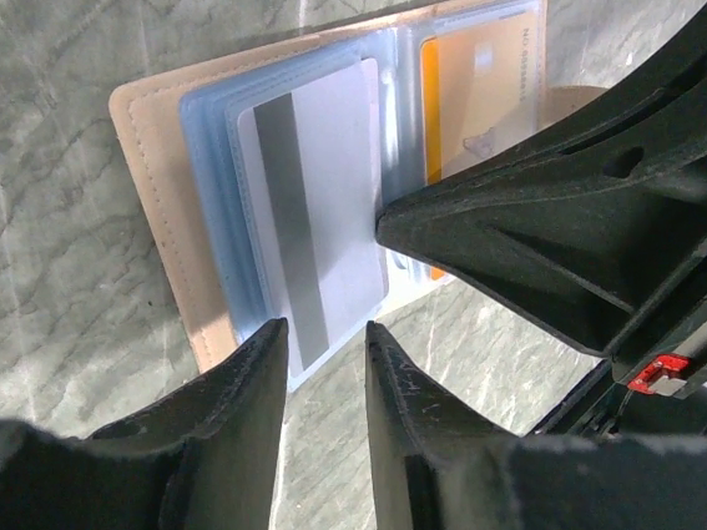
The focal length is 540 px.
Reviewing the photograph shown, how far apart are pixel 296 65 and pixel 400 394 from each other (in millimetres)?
95

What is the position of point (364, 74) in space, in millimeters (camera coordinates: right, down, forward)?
(3, -56, 157)

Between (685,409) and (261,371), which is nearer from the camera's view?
(261,371)

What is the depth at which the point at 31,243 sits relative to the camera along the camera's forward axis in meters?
0.12

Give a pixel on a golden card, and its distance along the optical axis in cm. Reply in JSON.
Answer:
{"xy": [475, 77], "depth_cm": 18.4}

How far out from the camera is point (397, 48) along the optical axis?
16.2 cm

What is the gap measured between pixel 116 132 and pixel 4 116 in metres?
0.02

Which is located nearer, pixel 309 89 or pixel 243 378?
pixel 243 378

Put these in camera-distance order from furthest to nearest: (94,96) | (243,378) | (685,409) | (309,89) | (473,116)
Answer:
(685,409) > (473,116) > (309,89) > (94,96) > (243,378)

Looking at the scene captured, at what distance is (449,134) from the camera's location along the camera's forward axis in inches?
7.24

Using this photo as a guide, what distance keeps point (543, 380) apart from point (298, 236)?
0.23 metres

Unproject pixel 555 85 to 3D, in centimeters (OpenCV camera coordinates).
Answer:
(8.4, -7.4, 22.3)

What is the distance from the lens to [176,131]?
13.2 centimetres

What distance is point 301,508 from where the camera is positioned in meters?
0.23

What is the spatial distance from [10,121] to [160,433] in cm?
7.9

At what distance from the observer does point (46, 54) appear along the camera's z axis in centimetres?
11.1

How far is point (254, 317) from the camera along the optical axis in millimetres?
164

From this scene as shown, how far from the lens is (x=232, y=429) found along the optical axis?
0.08 metres
